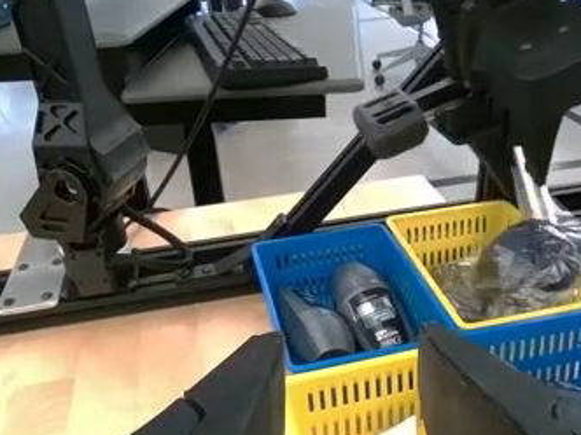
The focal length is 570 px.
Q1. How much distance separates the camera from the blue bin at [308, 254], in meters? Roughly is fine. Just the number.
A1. 0.47

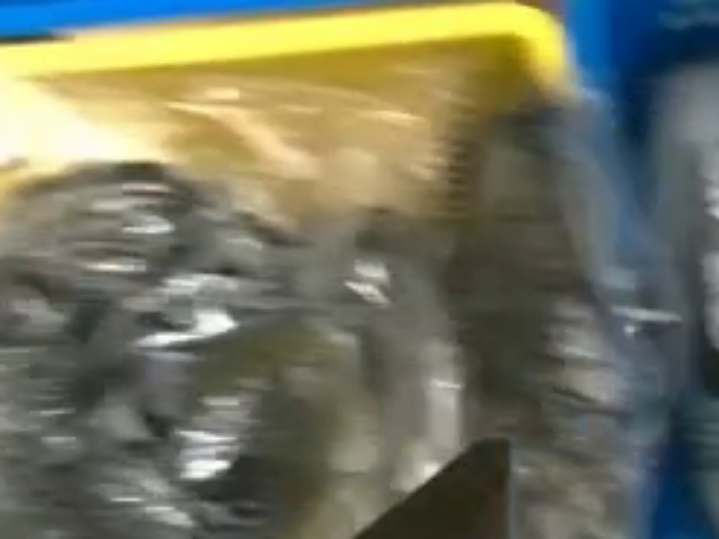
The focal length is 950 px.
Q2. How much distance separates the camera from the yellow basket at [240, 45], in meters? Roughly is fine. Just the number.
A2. 0.16

